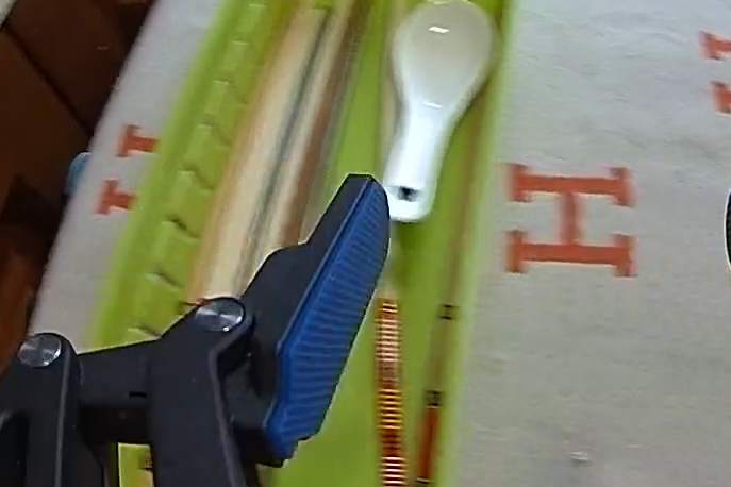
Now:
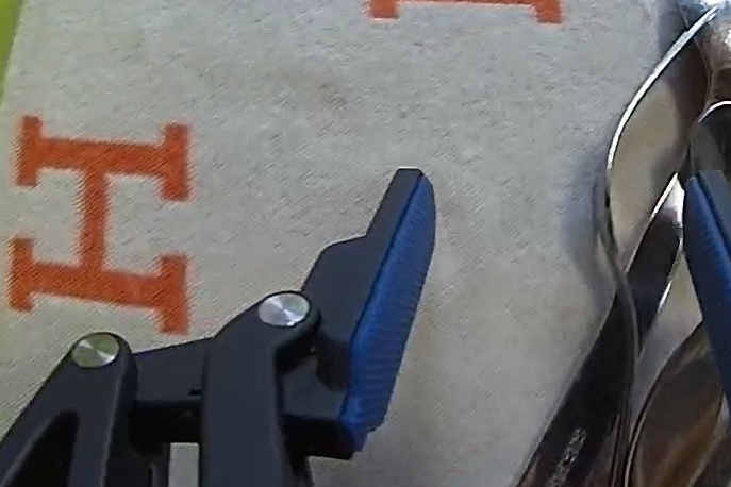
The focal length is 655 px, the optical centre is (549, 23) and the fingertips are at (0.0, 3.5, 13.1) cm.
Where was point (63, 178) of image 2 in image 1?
[545, 196]
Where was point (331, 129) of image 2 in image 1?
[708, 168]
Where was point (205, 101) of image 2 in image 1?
[634, 155]
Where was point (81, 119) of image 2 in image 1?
[555, 165]
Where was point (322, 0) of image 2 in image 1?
[692, 104]
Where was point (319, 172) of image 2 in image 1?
[704, 191]
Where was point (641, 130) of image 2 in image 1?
out of view
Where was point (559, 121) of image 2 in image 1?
out of view
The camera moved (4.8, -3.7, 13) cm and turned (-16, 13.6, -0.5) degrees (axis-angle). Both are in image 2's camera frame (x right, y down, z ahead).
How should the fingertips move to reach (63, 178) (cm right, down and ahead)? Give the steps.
In image 1: (545, 196)
Lens distortion: too large to triangulate
Estimated depth: about 11.2 cm
Right of the camera: about -10.7 cm
Down from the camera: about 3.4 cm
From the fingertips = (right, down, depth) - fingertips = (-10.7, 3.4, 11.2) - (0.0, 3.5, 13.1) = (-10.7, -0.1, -1.9) cm
Between the fingers? no
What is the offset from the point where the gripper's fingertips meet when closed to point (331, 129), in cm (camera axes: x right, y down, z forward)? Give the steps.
In image 1: (708, 168)
Lens distortion: too large to triangulate
Estimated depth: about 13.4 cm
Right of the camera: about -4.7 cm
Down from the camera: about 2.3 cm
From the fingertips = (right, down, depth) - fingertips = (-4.7, 2.3, 13.4) - (0.0, 3.5, 13.1) = (-4.7, -1.2, 0.3) cm
Between the fingers? maybe
